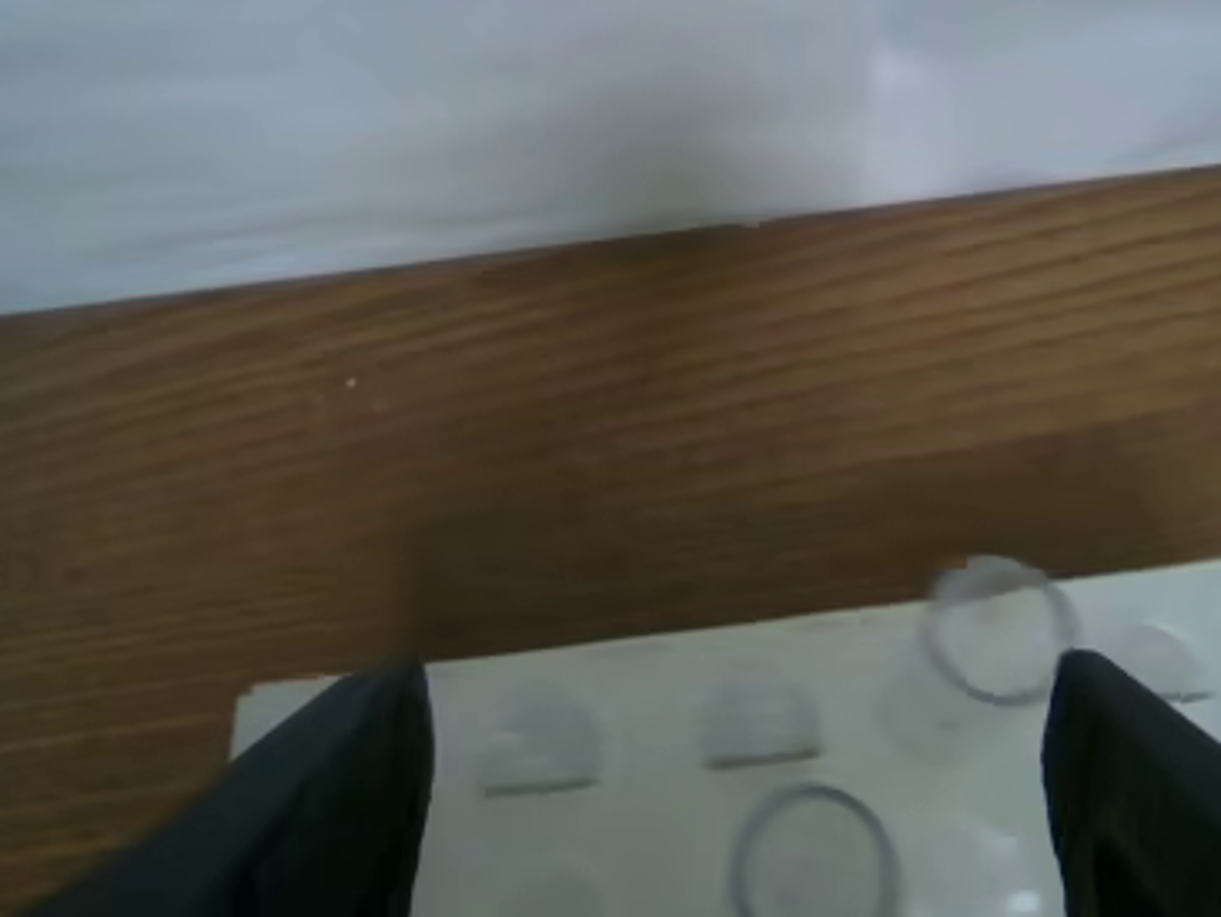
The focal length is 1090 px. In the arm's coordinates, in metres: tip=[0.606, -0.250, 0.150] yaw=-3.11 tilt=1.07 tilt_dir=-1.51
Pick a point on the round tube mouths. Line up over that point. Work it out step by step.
Round tube mouths: at (995, 624)
Going straight down, the gripper lands at: (759, 844)
Error right in the image ≈ 0.035 m
Error up in the image ≈ 0.031 m
Image right, in the arm's axes = (cos(yaw), sin(yaw)) = (cos(-3.11), sin(-3.11)) = (-1.000, -0.032)
Image up, in the arm's axes = (-sin(yaw), cos(yaw)) = (0.032, -1.000)
Move = error right · image right + error up · image up = 0.035 · (-1.000, -0.032) + 0.031 · (0.032, -1.000) = (-0.034, -0.032) m
Target = tip + move = (0.606, -0.250) + (-0.034, -0.032) = (0.572, -0.282) m
Distance to move = √((-0.034)² + (-0.032)²) = 0.047 m
Lined up before the move (within 0.02 m)? 0.047 ≥ 0.02, so no
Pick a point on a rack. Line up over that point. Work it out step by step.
Rack: at (854, 731)
Going straight down, the gripper lands at: (759, 844)
Error right in the image ≈ 0.013 m
Error up in the image ≈ 0.015 m
Image right, in the arm's axes = (cos(yaw), sin(yaw)) = (cos(-3.11), sin(-3.11)) = (-1.000, -0.032)
Image up, in the arm's axes = (-sin(yaw), cos(yaw)) = (0.032, -1.000)
Move = error right · image right + error up · image up = 0.013 · (-1.000, -0.032) + 0.015 · (0.032, -1.000) = (-0.013, -0.015) m
Target = tip + move = (0.606, -0.250) + (-0.013, -0.015) = (0.593, -0.265) m
Distance to move = √((-0.013)² + (-0.015)²) = 0.01985 m
Lined up before the move (within 0.02 m)? 0.01985 < 0.02, so yes
